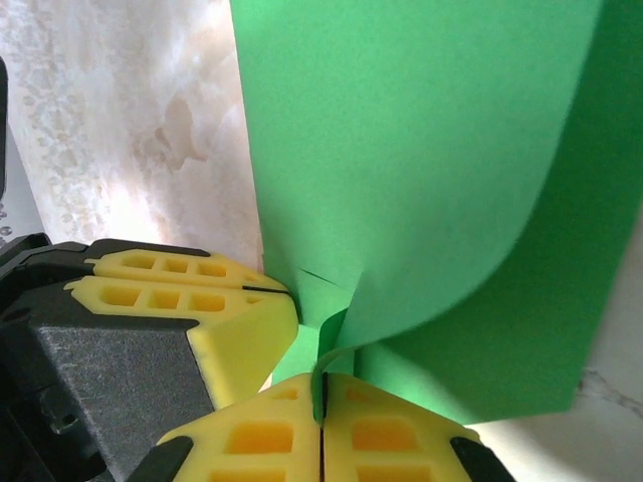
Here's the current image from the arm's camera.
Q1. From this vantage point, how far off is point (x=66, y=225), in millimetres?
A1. 420 mm

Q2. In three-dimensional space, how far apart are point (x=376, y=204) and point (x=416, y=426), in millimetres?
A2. 49 mm

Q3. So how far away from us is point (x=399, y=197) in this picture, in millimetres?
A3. 88 mm

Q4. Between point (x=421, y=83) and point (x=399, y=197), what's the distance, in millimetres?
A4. 24 mm

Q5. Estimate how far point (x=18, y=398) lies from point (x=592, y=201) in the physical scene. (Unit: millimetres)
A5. 135 mm

